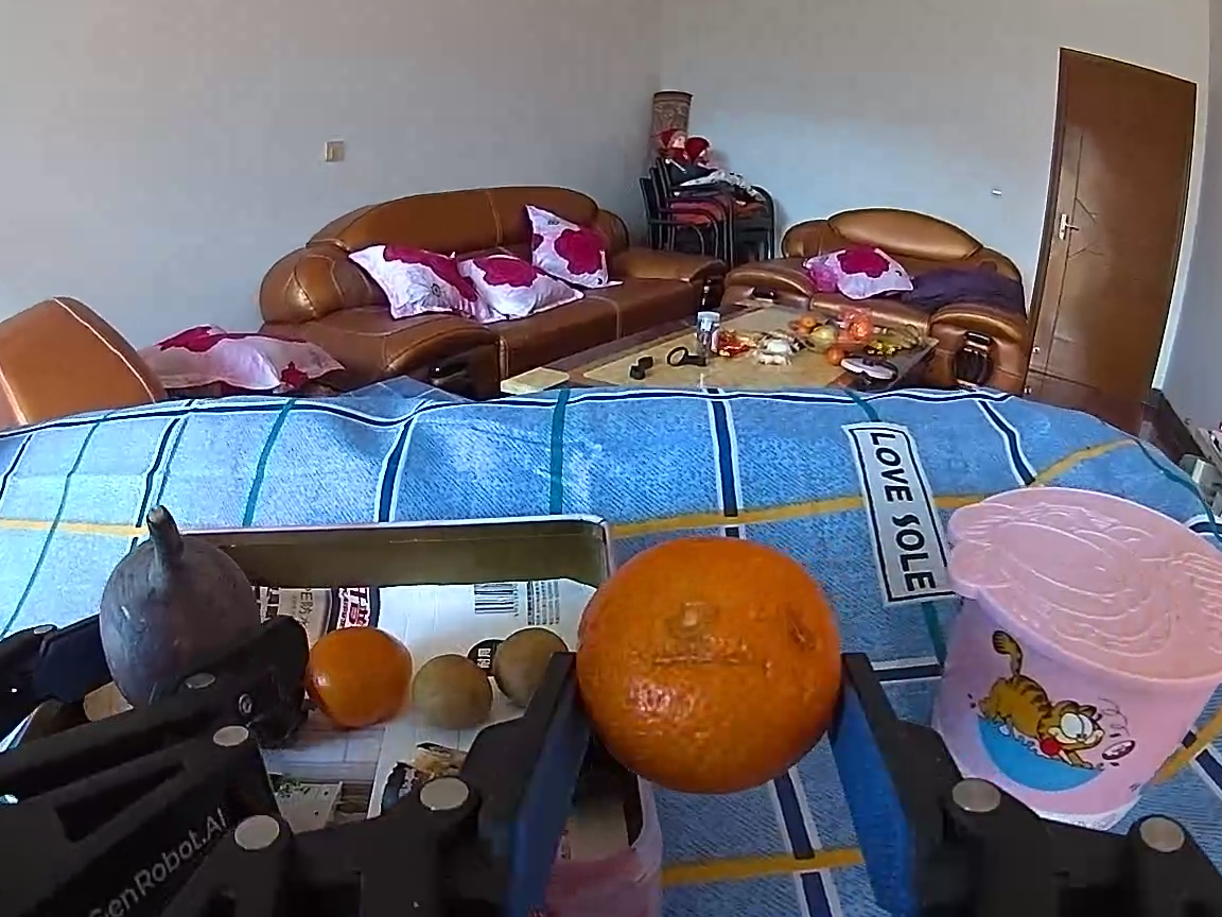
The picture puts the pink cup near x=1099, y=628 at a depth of 0.14 m.
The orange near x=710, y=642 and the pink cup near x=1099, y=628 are 0.11 m apart.
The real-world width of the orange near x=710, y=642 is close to 0.04 m.
